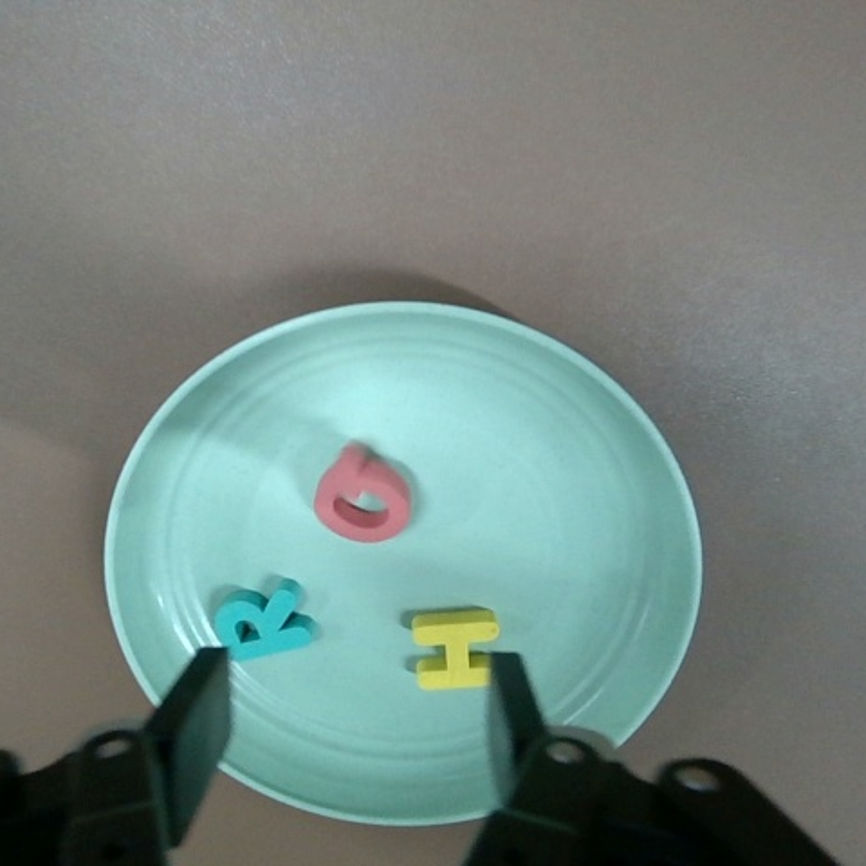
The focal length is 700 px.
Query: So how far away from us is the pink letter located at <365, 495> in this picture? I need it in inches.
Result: 9.7 in
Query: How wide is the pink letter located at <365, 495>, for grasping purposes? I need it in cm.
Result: 3.4 cm
